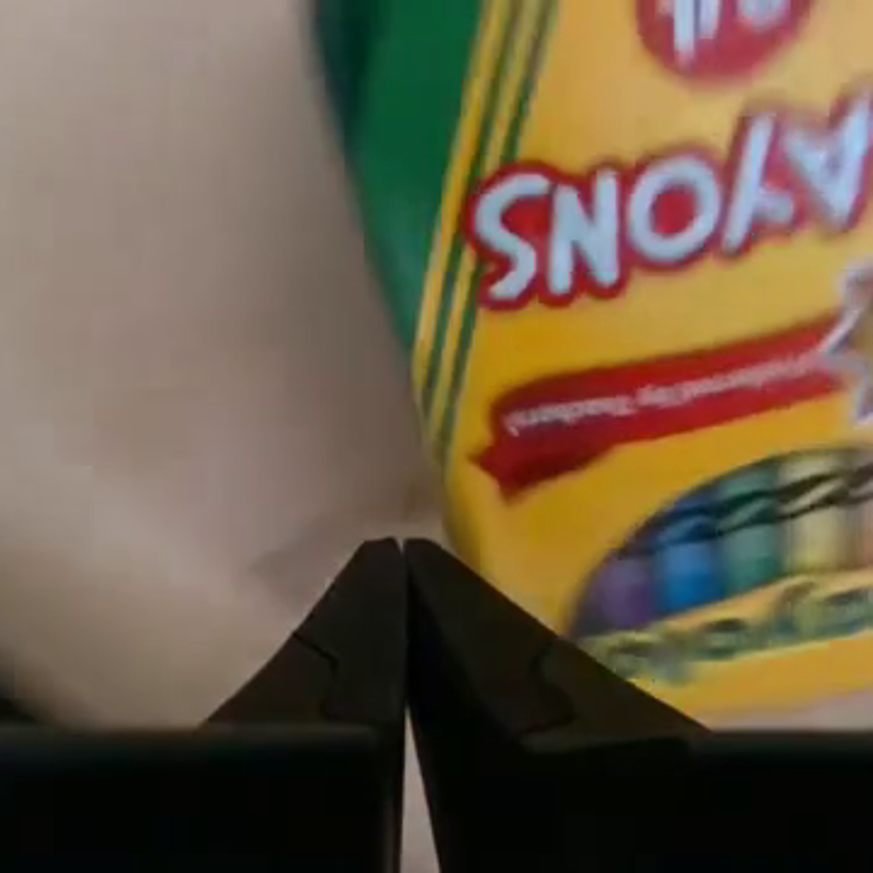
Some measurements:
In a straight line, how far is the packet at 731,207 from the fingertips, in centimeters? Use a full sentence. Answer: The Euclidean distance from the gripper fingertips to the packet at 731,207 is 6.1 cm.
